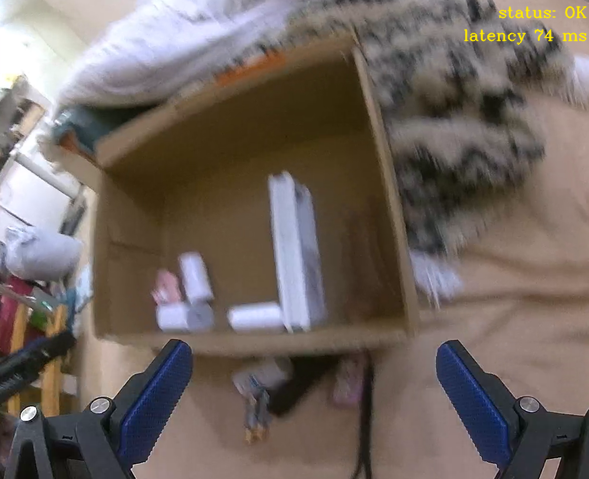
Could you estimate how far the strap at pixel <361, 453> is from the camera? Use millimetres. 172
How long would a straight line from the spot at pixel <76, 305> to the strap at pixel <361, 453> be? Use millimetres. 1791
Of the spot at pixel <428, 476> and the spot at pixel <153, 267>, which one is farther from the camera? spot at pixel <153, 267>
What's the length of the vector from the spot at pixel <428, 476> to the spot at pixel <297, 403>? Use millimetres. 121
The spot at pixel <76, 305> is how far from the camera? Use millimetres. 1345
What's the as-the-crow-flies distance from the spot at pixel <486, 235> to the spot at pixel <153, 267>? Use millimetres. 352
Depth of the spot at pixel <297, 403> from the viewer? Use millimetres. 213
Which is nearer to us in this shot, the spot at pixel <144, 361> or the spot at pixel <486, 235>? spot at pixel <486, 235>
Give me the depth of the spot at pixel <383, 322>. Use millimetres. 204
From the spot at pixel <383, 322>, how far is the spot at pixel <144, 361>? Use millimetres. 285
